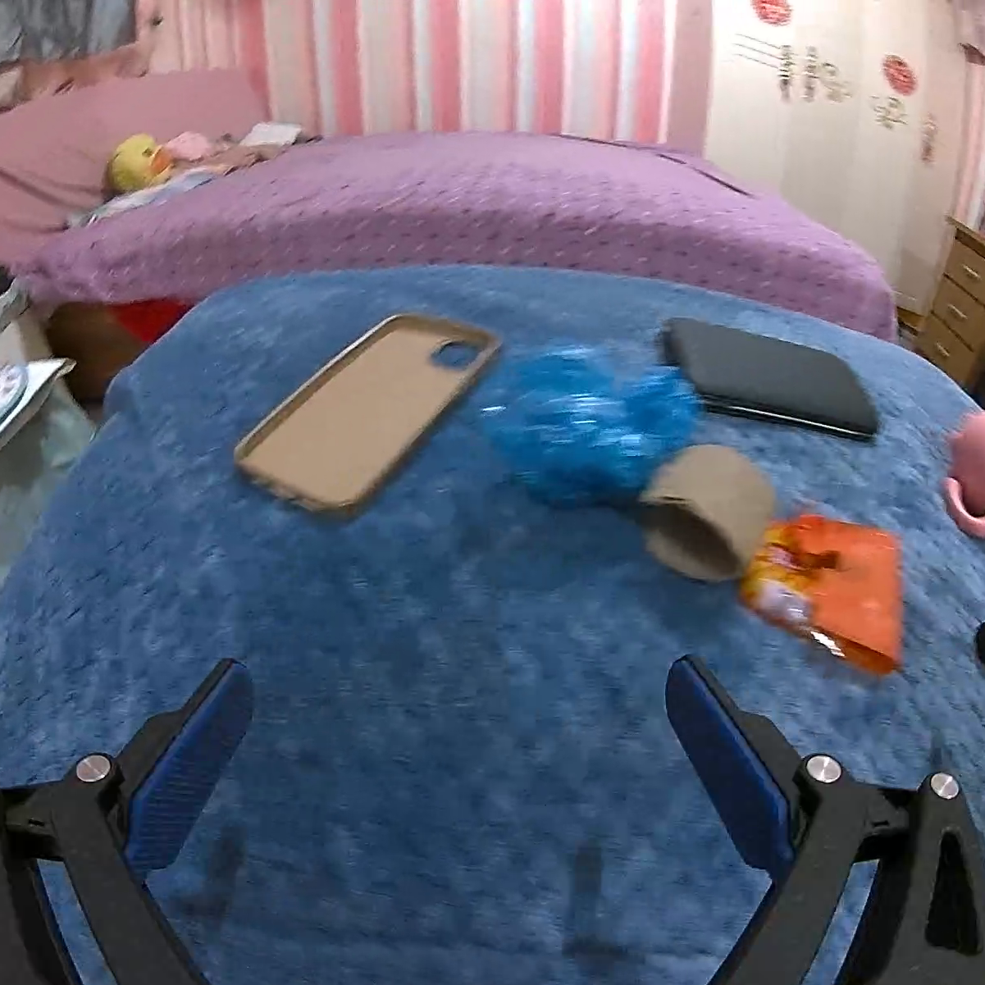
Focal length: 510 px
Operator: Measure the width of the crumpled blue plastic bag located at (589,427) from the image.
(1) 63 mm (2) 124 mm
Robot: 1
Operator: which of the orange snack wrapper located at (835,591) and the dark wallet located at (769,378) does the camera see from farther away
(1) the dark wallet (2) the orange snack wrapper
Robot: 1
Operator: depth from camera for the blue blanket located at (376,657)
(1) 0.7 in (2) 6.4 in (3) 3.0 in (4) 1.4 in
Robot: 2
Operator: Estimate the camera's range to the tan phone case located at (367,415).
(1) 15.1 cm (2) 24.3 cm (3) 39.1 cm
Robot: 2
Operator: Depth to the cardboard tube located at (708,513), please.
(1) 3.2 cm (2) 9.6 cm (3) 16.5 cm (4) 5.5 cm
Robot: 3
